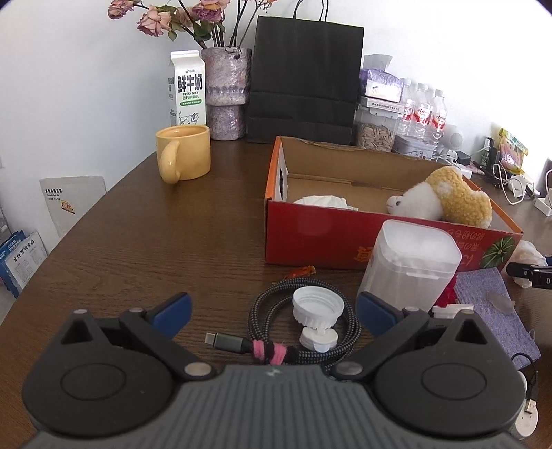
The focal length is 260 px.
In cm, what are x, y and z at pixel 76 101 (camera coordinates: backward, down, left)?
(-61.3, -45.0, 68.7)

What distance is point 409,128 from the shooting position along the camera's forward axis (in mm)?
619

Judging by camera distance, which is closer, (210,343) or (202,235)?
(210,343)

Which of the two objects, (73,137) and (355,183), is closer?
(355,183)

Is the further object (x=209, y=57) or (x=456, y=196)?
(x=209, y=57)

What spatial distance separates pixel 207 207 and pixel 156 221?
7.2 cm

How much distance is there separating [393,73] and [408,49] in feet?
0.314

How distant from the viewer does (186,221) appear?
0.311 m

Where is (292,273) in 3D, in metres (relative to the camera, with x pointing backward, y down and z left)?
(-0.234, 0.039, -0.017)

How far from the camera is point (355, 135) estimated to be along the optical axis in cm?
61.2

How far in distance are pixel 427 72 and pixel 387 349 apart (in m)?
0.820

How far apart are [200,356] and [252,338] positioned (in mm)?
41

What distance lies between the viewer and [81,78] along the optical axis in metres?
0.570

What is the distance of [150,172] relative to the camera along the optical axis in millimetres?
435

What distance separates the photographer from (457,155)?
2.169 feet

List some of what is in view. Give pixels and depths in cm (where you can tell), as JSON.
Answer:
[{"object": "frosted plastic container", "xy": [411, 266], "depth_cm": 15.4}, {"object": "white screw cap", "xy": [317, 306], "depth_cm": 19.1}, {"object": "yellow mug", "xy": [185, 154], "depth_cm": 38.0}, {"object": "coiled braided cable", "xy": [314, 357]}]

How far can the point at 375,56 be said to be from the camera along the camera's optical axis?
20.09 inches

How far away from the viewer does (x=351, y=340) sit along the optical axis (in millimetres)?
171
